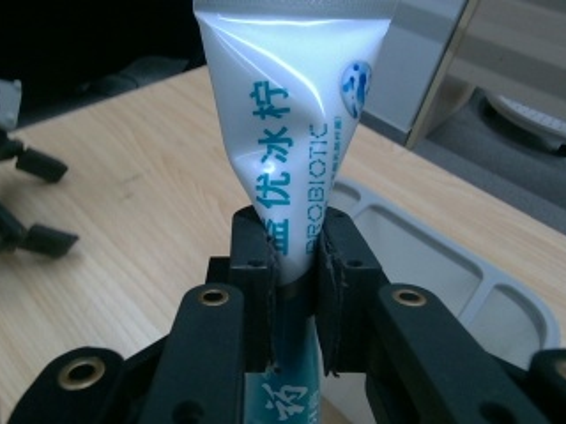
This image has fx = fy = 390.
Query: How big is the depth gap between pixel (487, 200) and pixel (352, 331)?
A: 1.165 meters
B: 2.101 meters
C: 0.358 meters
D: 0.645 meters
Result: C
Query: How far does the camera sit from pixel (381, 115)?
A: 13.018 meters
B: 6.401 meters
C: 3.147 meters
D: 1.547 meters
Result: D
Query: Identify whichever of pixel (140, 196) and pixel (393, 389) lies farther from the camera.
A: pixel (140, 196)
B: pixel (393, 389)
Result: A
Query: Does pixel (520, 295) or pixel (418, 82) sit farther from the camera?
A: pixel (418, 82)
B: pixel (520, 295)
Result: A
